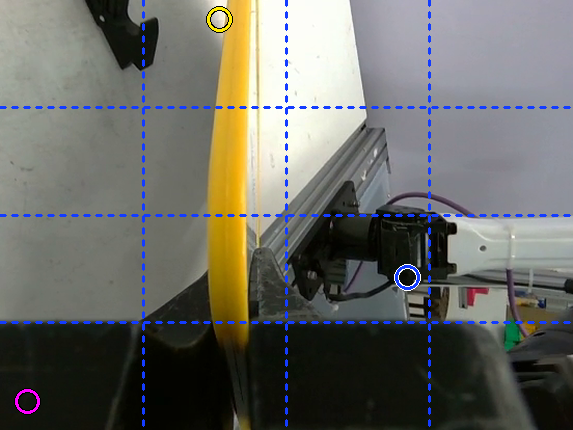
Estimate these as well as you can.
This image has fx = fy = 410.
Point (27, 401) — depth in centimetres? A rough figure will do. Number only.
3
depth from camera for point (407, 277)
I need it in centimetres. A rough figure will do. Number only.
47
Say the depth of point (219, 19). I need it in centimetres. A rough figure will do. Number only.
34
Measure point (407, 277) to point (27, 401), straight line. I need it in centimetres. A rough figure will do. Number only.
47
